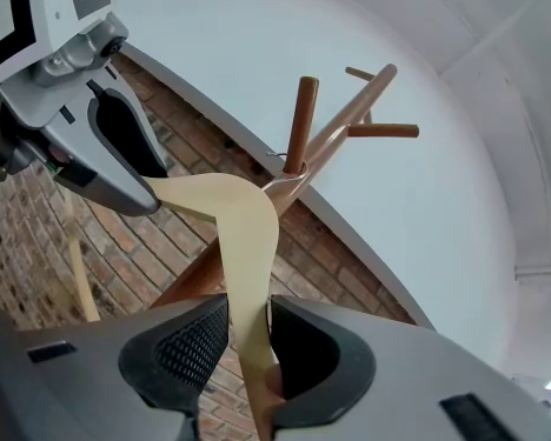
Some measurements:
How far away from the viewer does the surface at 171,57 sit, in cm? That's 31.7 cm.
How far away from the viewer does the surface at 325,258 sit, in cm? That's 49.8 cm.
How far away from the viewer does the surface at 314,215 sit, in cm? That's 50.4 cm.
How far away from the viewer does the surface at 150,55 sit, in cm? That's 30.0 cm.
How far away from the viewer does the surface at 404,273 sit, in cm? That's 42.2 cm.
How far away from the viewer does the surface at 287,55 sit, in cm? That's 39.9 cm.
